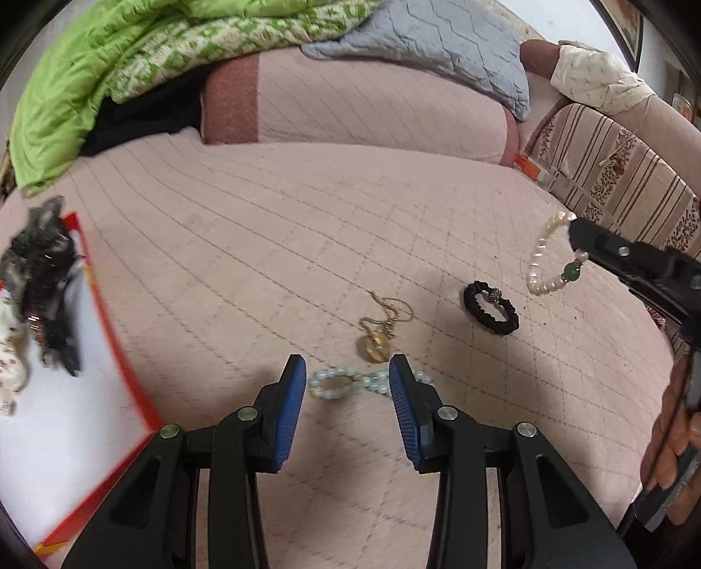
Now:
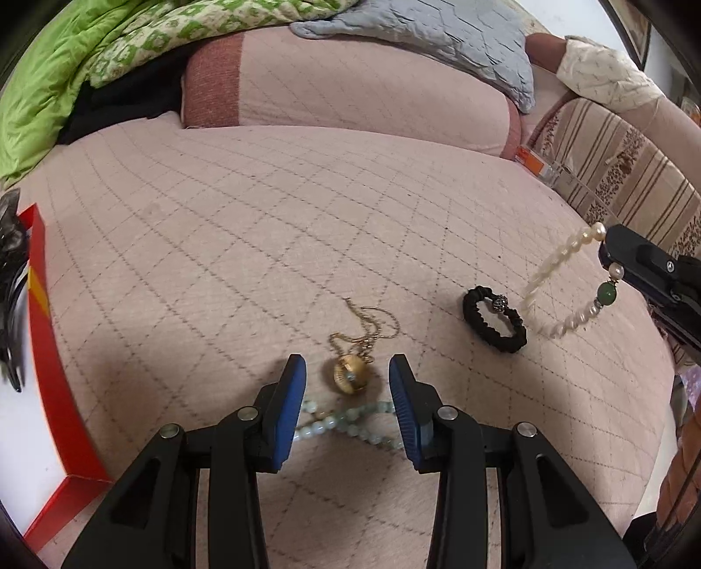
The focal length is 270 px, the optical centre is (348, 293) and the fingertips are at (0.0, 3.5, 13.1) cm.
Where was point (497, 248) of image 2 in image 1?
[493, 249]
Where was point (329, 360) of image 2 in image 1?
[361, 337]
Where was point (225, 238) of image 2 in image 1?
[266, 244]
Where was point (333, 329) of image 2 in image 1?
[362, 314]
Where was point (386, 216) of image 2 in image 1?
[397, 225]
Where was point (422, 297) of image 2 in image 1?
[430, 290]
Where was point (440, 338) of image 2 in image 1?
[446, 322]
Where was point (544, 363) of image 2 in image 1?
[536, 344]
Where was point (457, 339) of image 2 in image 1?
[459, 323]
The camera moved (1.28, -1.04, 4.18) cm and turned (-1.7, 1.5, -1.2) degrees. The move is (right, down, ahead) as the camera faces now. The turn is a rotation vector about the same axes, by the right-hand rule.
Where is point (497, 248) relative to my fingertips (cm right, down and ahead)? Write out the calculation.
Match in image 1: (493, 249)
Lens distortion: too large to triangulate
Depth by eye ≈ 25.0 cm
Right of the camera ≈ 15.6 cm
Down from the camera ≈ -4.7 cm
Offset = (right, down, depth) - fingertips = (15.6, -4.7, 25.0) - (0.0, 3.5, 13.1) = (15.6, -8.2, 11.9) cm
Between the fingers? no
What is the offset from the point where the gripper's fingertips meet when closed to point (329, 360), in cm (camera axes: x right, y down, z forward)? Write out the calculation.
Match in image 1: (361, 337)
Lens distortion: small
Corrected for the turn = (361, 337) rotated by (1.7, -1.5, 1.2) degrees = (353, 329)
Shift in y = 329 - 360 = -31 px
Pixels from centre = 329 - 293 = 36 px
Depth = (focal length * move down - pixels from centre * move ahead) / shift = (270 * (-1.04) - 36 * 4.18) / (-31) = (-280.8 - 150.48) / (-31) = -431.28 / (-31) = 13.9 cm
Right of the camera = (x - centre x) * depth / focal length = (329 - 348) * 13.9 / 270 = -1.0 cm
Down from the camera = (y - centre y) * depth / focal length = (360 - 293) * 13.9 / 270 = 3.4 cm
Offset = (right, down, depth) - fingertips = (-1.0, 3.4, 13.9) - (0.0, 3.5, 13.1) = (-1.0, -0.1, 0.8) cm
Between the fingers? maybe
